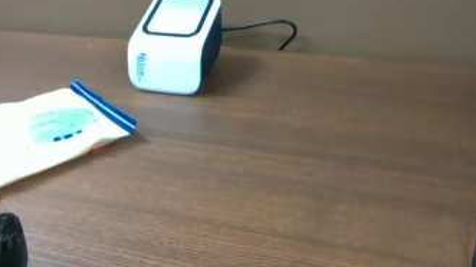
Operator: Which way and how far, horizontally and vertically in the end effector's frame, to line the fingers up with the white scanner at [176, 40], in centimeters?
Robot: The gripper should go 8.5 cm to the left and 11.9 cm down.
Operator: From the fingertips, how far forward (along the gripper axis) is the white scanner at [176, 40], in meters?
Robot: I'd say 0.411 m.
